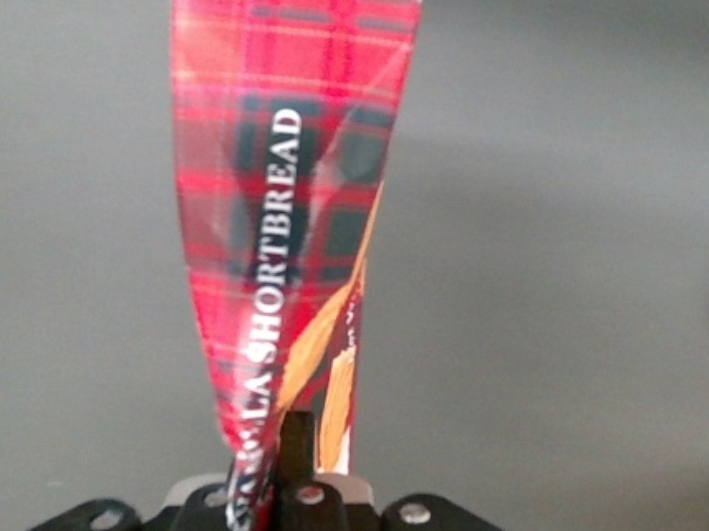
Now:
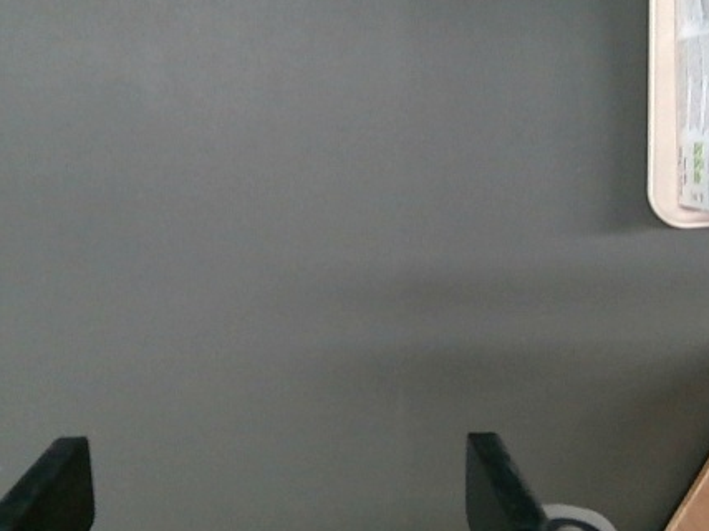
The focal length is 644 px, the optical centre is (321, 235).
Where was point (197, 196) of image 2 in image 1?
hidden
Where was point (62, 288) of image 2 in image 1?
[140, 330]
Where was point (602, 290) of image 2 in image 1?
[664, 394]
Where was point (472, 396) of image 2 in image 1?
[523, 474]
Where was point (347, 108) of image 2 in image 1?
[453, 194]
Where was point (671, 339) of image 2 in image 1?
out of view
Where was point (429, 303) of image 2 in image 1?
[499, 387]
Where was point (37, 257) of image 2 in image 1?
[119, 297]
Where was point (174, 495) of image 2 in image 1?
hidden
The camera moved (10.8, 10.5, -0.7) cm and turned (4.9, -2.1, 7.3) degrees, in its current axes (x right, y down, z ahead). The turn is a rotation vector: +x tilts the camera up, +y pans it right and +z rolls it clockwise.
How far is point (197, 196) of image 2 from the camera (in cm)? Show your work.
In image 1: hidden, so can't triangulate
Depth ~ 56.1 cm
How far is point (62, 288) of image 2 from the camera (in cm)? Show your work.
In image 1: (140, 330)
Lens distortion: small
With the camera's turn undone = (140, 330) rotated by (-4.9, 2.1, -7.3) degrees = (179, 407)
Parallax in y = 407 - 288 = 119 px
Pixels from centre = 407 - 235 = 172 px
Depth = (focal length * move down - pixels from centre * move ahead) / parallax = (644 * 10.5 - 172 * (-0.7)) / 119 = (6762 - (-120.4)) / 119 = 6882.4 / 119 = 57.8 cm
